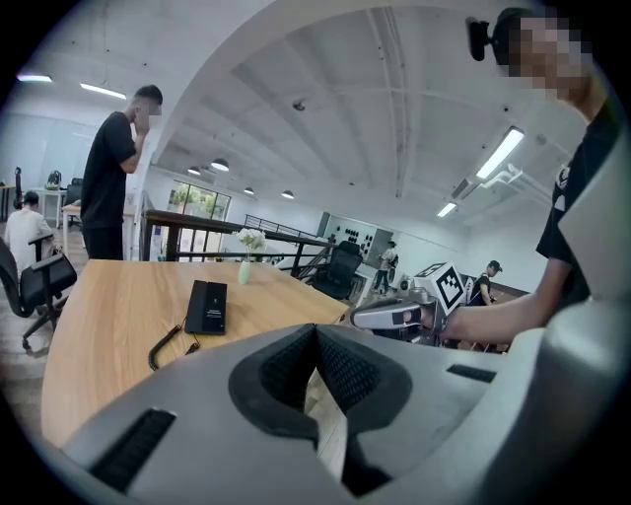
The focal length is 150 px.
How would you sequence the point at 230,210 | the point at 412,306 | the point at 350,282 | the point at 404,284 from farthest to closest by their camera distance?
the point at 230,210, the point at 350,282, the point at 404,284, the point at 412,306

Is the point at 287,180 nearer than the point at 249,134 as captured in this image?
No

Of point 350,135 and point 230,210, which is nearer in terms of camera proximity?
point 350,135

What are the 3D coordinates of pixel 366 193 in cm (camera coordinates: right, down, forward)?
(195.1, -220.8, 520.3)

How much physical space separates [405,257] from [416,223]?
1.276m

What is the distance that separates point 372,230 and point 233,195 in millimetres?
6322

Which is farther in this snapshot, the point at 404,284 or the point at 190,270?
the point at 190,270

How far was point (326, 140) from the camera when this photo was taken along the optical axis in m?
3.246

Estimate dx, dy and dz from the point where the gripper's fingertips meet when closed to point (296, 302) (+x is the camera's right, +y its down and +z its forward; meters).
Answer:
(-0.103, 0.210, 0.650)

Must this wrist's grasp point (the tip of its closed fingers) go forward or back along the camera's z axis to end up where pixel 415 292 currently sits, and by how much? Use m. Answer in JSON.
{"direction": "forward", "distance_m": 0.105}

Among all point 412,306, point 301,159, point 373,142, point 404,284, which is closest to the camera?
point 412,306

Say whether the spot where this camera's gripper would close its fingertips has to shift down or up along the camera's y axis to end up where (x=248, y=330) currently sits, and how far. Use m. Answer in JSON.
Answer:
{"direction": "down", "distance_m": 0.212}

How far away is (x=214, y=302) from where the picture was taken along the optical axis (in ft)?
1.373

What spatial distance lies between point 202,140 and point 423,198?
23.960 ft

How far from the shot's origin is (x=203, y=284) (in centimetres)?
44.1

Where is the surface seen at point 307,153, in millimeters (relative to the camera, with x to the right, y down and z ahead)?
(-216, -3015, 4026)

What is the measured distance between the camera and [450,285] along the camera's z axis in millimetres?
183

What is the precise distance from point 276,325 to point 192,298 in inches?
12.21

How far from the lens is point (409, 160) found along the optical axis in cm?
267.1

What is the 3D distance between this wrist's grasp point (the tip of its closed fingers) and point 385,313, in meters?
0.134

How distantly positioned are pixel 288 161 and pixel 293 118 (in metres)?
1.922

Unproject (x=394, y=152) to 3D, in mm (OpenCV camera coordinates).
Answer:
(1760, -2192, 2657)

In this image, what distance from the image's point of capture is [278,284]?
0.902m

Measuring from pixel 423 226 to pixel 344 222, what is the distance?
2931 mm

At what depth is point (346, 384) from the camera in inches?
2.59

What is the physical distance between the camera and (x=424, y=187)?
11.583 feet

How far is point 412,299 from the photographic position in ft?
0.707
